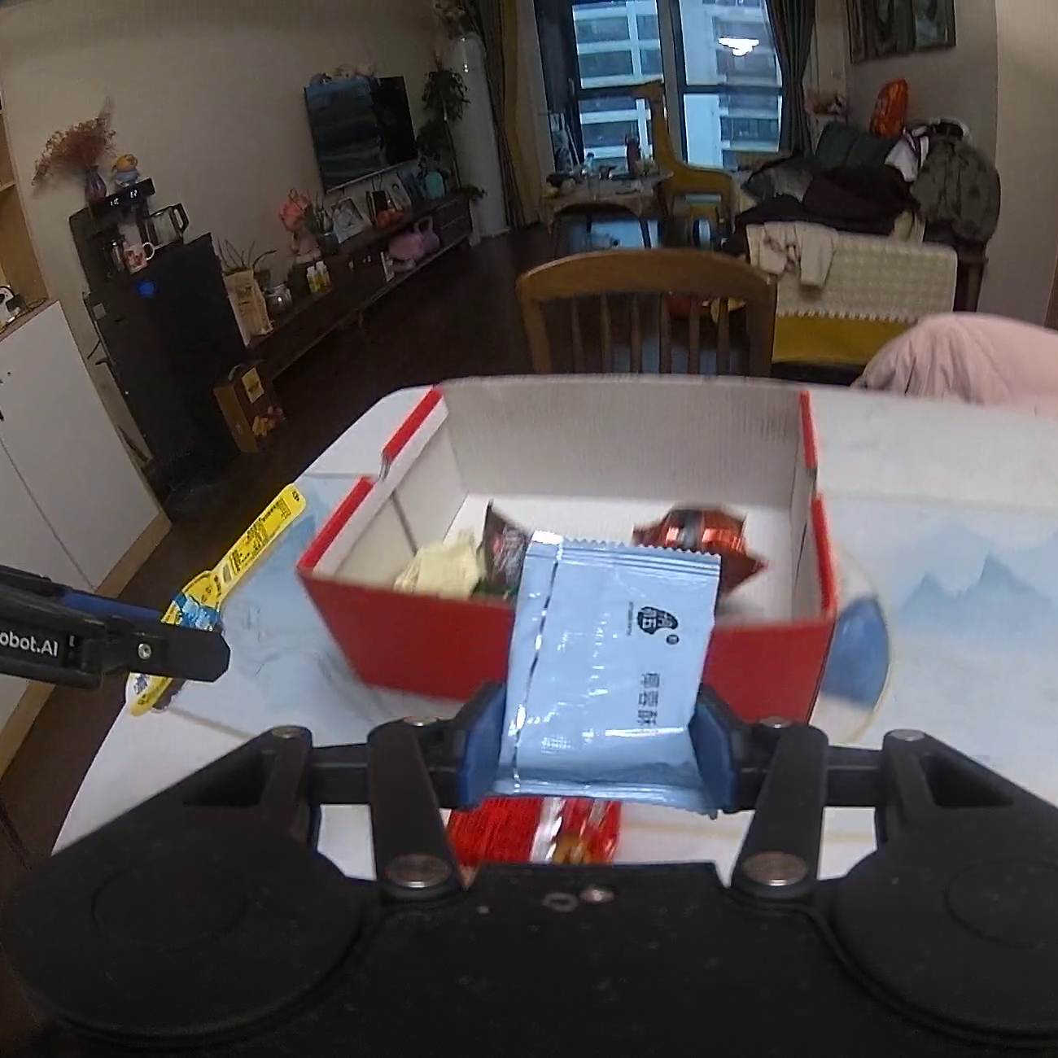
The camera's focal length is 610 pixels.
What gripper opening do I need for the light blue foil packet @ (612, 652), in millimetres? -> 42 mm
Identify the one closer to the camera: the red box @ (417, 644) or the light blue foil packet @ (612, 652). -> the light blue foil packet
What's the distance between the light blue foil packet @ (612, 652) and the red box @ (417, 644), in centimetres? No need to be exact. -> 22 cm
